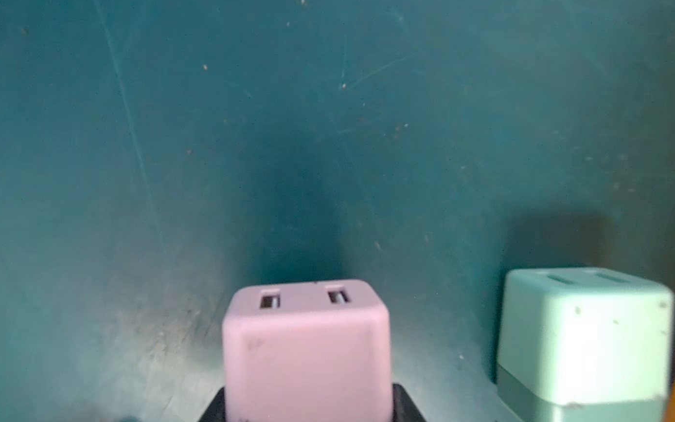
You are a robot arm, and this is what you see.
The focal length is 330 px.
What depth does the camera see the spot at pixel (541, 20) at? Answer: 4.3 inches
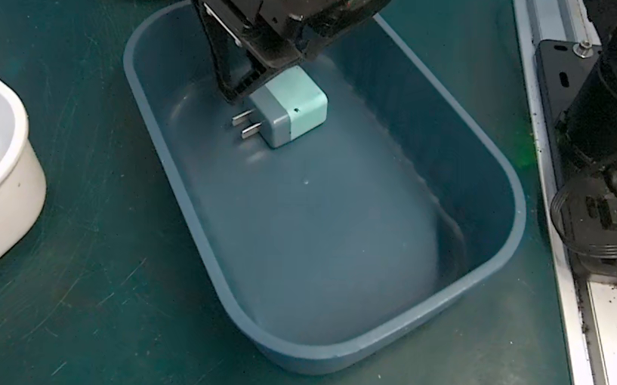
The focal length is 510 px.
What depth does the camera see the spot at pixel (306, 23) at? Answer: 8.6 inches
